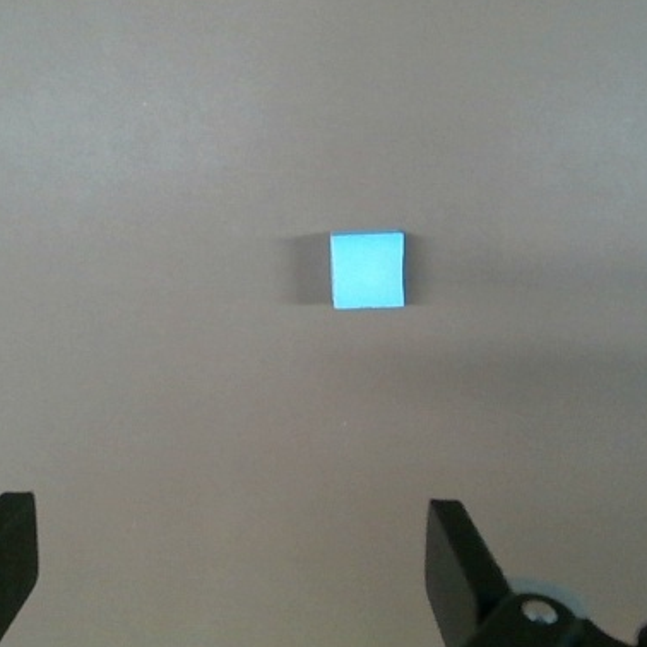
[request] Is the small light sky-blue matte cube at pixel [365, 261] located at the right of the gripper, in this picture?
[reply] Yes.
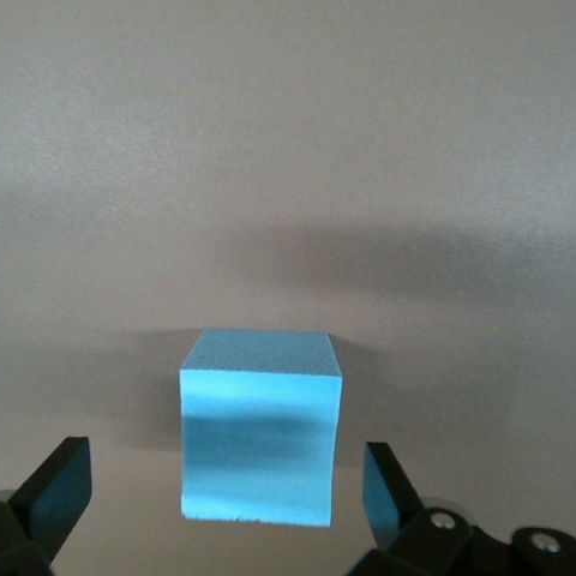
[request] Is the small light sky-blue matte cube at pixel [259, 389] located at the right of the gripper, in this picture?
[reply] Yes.
